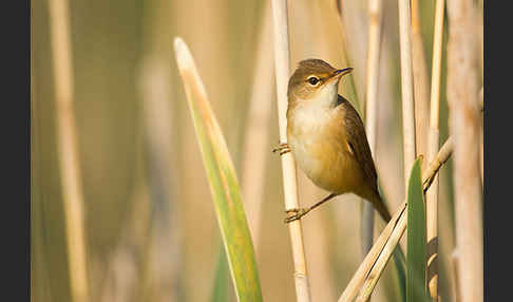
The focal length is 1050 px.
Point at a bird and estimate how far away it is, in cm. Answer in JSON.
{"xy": [328, 137], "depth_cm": 57.3}
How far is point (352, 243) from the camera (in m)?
0.605
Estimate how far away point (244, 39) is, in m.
0.673
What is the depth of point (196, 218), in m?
0.668
